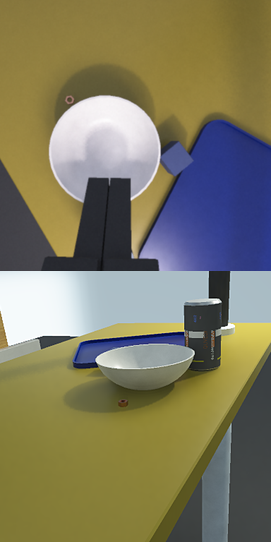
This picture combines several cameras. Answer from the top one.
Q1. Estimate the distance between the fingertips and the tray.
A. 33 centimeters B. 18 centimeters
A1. A

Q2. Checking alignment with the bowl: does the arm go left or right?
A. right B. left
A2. B

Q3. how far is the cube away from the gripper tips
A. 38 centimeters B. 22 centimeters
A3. B

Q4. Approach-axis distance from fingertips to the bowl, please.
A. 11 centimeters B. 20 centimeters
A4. B

